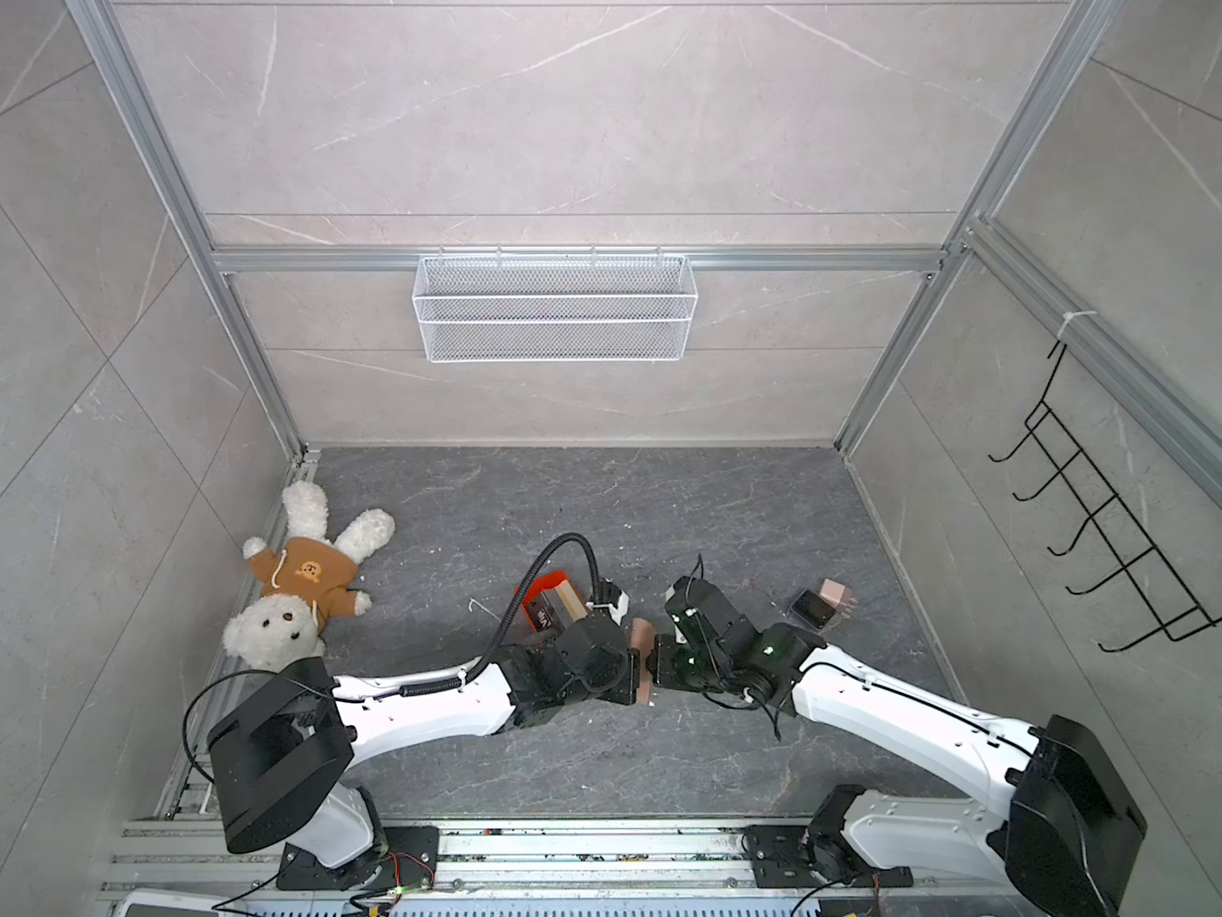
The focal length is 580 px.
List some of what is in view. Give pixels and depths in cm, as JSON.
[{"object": "small black pink box", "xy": [815, 609], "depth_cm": 96.0}, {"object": "white wire mesh basket", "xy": [637, 326], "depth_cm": 100.5}]
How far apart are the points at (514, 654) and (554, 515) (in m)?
0.516
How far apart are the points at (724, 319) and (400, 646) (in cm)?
80.5
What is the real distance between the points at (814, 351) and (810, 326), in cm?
5.9
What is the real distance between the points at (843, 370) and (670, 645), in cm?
72.0
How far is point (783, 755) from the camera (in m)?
0.841
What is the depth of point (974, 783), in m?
0.450
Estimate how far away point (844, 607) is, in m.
0.973
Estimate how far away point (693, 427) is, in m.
1.234
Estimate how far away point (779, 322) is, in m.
1.049
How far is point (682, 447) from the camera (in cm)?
123.1
